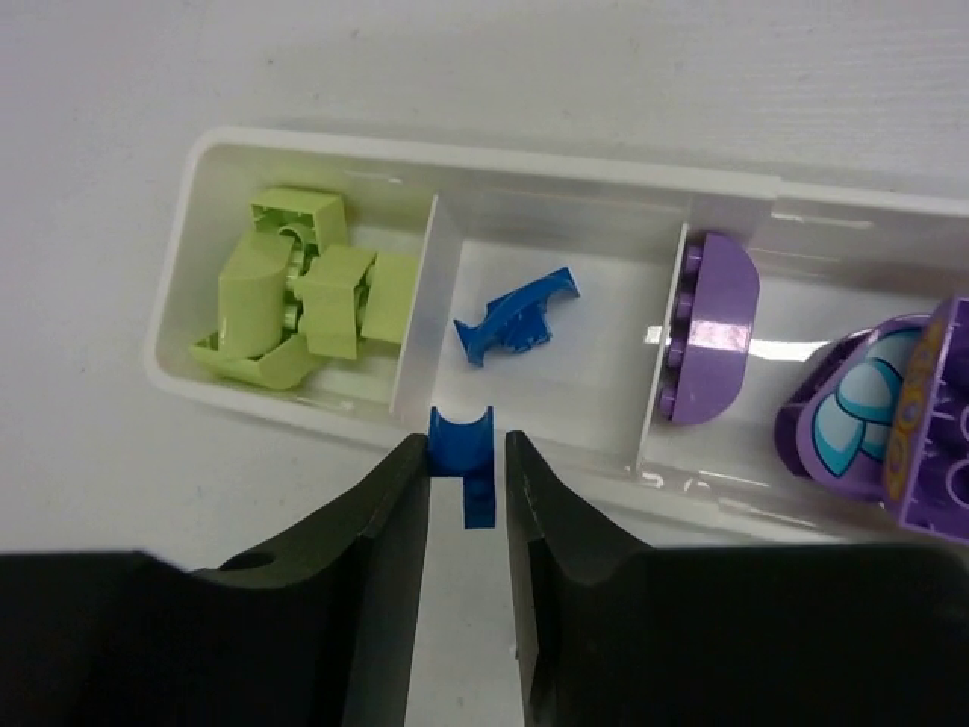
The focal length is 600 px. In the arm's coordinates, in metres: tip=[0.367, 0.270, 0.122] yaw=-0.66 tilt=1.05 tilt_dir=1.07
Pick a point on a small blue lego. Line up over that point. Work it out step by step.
Small blue lego: pixel (462, 455)
Spot straight below the gripper: (466, 445)
Error right in the image ≈ 0.000 m
Error up in the image ≈ -0.003 m
Image right, in the arm's axes = (cos(yaw), sin(yaw)) = (cos(-0.66), sin(-0.66)) = (0.790, -0.613)
Image up, in the arm's axes = (-sin(yaw), cos(yaw)) = (0.613, 0.790)
Move = error right × image right + error up × image up = 0.000 × (0.790, -0.613) + (-0.003) × (0.613, 0.790) = (-0.002, -0.002) m
Target = tip + move = (0.367, 0.270) + (-0.002, -0.002) = (0.365, 0.268) m
Distance to move = √((-0.002)² + (-0.002)²) = 0.003 m
Lined up before moving (within 0.02 m)? 0.003 < 0.02, so yes
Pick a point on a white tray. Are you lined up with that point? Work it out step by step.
White tray: pixel (532, 182)
Spot straight below the gripper: (466, 445)
Error right in the image ≈ 0.012 m
Error up in the image ≈ 0.083 m
Image right, in the arm's axes = (cos(yaw), sin(yaw)) = (cos(-0.66), sin(-0.66)) = (0.790, -0.613)
Image up, in the arm's axes = (-sin(yaw), cos(yaw)) = (0.613, 0.790)
Move = error right × image right + error up × image up = 0.012 × (0.790, -0.613) + 0.083 × (0.613, 0.790) = (0.060, 0.058) m
Target = tip + move = (0.367, 0.270) + (0.060, 0.058) = (0.427, 0.328) m
Distance to move = √(0.060² + 0.058²) = 0.083 m
Lined up (within 0.02 m)? 0.083 ≥ 0.02, so no
